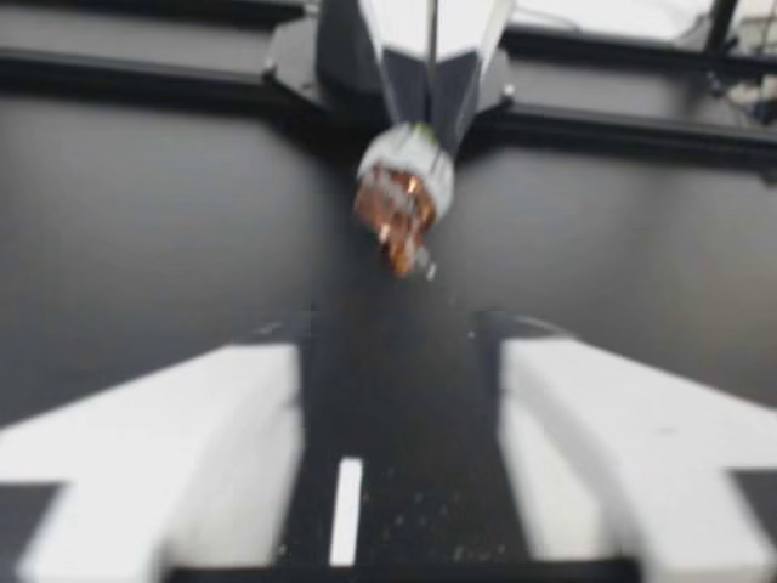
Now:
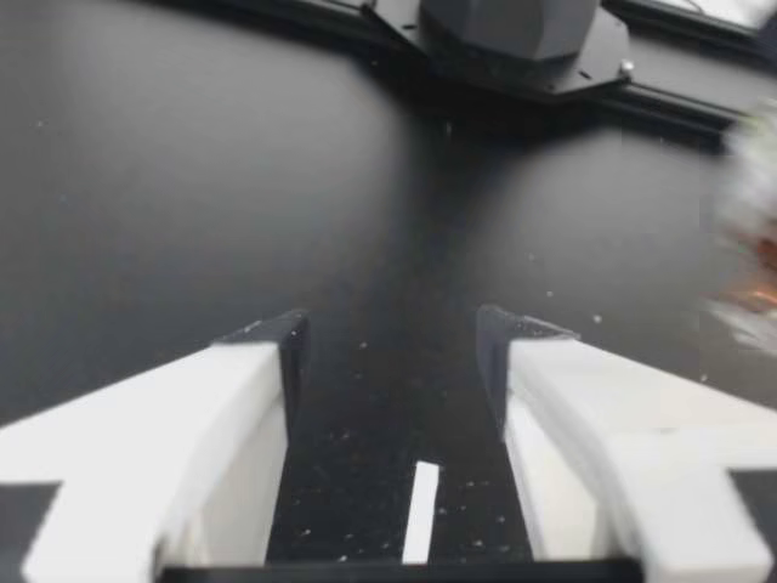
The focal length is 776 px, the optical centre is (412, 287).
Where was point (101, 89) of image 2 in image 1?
[36, 184]
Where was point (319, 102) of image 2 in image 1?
[236, 165]
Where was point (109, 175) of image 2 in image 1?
[51, 258]
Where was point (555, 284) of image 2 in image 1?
[460, 292]
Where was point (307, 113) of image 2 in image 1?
[225, 177]
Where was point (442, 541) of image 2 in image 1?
[371, 523]
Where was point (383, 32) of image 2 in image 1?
[285, 95]
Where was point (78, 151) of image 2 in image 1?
[21, 241]
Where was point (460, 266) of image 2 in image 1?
[373, 289]
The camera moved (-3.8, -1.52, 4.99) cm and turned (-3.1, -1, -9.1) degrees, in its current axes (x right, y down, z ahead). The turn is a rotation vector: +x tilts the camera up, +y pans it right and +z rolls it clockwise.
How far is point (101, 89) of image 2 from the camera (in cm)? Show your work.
Same point in image 1: (36, 184)
Lens distortion: small
Corrected for the turn = (36, 184) rotated by (3.1, 1, 9.1) degrees = (73, 85)
Parallax in x = 73 - 101 = -28 px
Pixels from centre = 73 - 412 = -339 px
Depth = (focal length * move right - pixels from centre * move ahead) / parallax = (776 * (-3.8) - (-339) * 4.99) / (-28) = (-2948.8 - (-1691.61)) / (-28) = -1257.19 / (-28) = 44.9 cm
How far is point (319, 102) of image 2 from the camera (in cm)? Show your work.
Same point in image 1: (236, 165)
Lens distortion: small
Corrected for the turn = (236, 165) rotated by (3.1, 1, 9.1) degrees = (273, 97)
Parallax in x = 273 - 319 = -46 px
Pixels from centre = 273 - 412 = -139 px
Depth = (focal length * move right - pixels from centre * move ahead) / parallax = (776 * (-3.8) - (-139) * 4.99) / (-46) = (-2948.8 - (-693.61)) / (-46) = -2255.19 / (-46) = 49.0 cm
